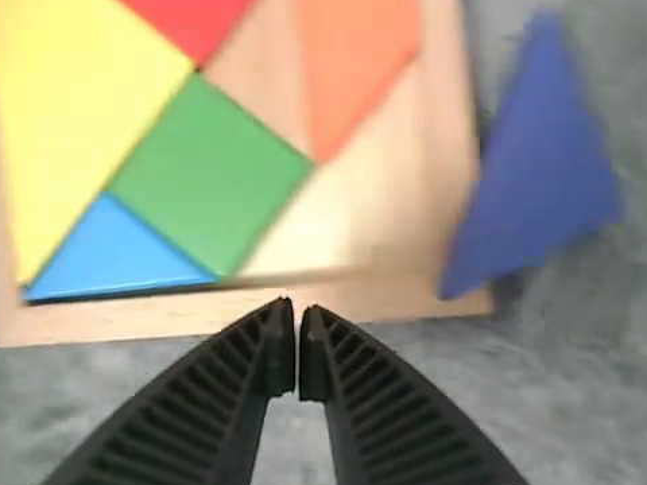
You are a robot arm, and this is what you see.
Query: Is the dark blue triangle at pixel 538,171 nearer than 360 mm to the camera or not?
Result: Yep.
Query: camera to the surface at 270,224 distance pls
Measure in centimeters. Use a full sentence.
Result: Relative to the camera, the surface at 270,224 sits at a depth of 15.1 cm.
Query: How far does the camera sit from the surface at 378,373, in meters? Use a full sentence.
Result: The z-distance from the camera to the surface at 378,373 is 0.108 m.
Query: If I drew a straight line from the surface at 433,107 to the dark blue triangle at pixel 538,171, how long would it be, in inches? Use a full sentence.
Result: As the crow flies, the surface at 433,107 to the dark blue triangle at pixel 538,171 is 1.1 in.
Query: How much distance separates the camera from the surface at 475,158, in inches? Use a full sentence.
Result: In this image, the depth of the surface at 475,158 is roughly 5.7 in.
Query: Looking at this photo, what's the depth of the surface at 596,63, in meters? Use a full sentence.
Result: From where the picture was taken, the surface at 596,63 is about 0.141 m away.
